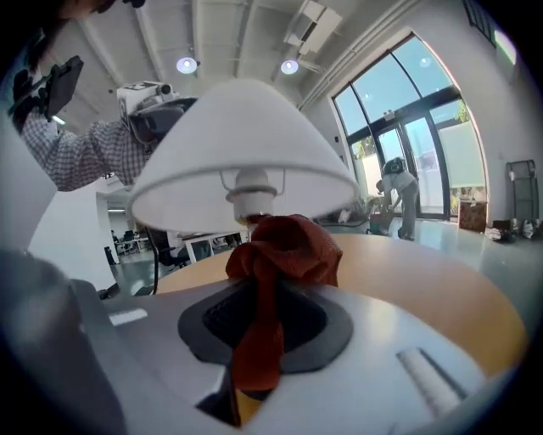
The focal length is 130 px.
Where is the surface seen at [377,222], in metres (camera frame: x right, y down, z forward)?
(1.941, 0.130, 1.904)

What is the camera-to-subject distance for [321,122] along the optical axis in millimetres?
3672

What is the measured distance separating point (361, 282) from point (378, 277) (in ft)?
0.157

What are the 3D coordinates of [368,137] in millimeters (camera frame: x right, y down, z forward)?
(2654, -2095, 2627)

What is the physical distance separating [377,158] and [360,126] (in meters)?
1.091

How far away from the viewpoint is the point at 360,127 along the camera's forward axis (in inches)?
108.10

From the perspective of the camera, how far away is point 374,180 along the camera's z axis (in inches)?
111.75

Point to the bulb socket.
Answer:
(252,191)

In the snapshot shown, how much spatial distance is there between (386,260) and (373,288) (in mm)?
133

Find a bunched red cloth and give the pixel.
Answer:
(284, 251)

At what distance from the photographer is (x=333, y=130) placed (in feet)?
10.954

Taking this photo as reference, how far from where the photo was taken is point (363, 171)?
308.8 cm

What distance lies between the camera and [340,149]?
3.312 m

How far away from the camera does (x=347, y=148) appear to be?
10.671 feet

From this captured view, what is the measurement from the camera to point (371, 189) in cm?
298.9
